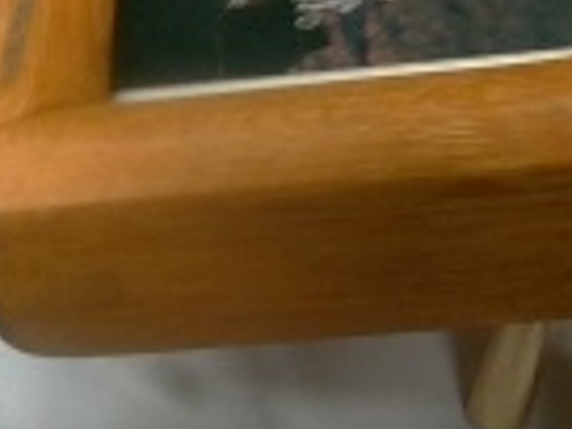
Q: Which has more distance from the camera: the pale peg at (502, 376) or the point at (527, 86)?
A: pale peg at (502, 376)
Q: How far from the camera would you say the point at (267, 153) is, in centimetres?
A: 6.8
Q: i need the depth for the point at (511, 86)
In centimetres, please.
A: 7.0
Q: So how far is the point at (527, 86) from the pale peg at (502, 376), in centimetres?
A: 5.4
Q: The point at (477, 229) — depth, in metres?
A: 0.070
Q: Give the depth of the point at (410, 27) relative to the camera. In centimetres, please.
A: 8.6
